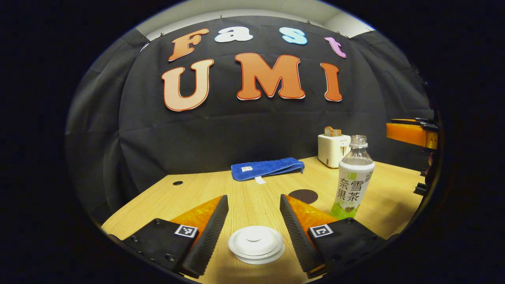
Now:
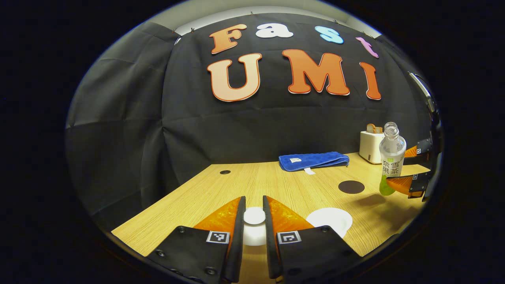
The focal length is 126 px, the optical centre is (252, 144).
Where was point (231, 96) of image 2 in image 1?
[180, 105]
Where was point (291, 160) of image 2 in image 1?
[242, 169]
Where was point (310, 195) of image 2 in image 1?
[255, 206]
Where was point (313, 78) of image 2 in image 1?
[265, 83]
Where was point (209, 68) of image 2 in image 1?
[163, 76]
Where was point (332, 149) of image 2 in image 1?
[287, 155]
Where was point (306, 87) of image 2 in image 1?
[256, 92]
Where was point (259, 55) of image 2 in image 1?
[212, 61]
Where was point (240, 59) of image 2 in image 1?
[192, 66]
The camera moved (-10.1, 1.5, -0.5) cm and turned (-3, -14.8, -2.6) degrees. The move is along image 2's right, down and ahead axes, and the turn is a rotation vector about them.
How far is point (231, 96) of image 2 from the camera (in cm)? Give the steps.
Same point in image 1: (180, 105)
Lens distortion: too large to triangulate
Depth ≈ 64.6 cm
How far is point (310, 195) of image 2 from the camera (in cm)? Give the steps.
Same point in image 1: (255, 206)
Lens distortion: too large to triangulate
Depth ≈ 35.0 cm
